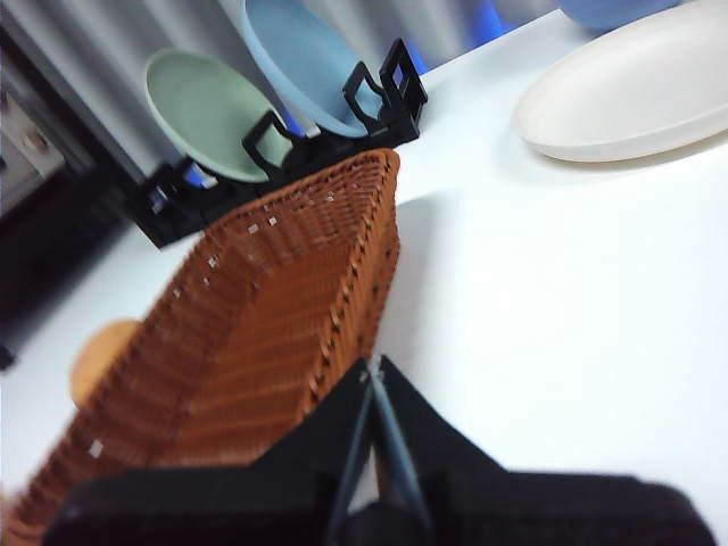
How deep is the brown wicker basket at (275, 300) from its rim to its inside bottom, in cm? 5.9 cm
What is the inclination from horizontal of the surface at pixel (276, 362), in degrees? 1 deg
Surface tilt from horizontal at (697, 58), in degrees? 3 deg
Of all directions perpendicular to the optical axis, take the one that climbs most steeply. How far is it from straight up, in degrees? 30 deg
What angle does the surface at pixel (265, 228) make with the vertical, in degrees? 4 deg
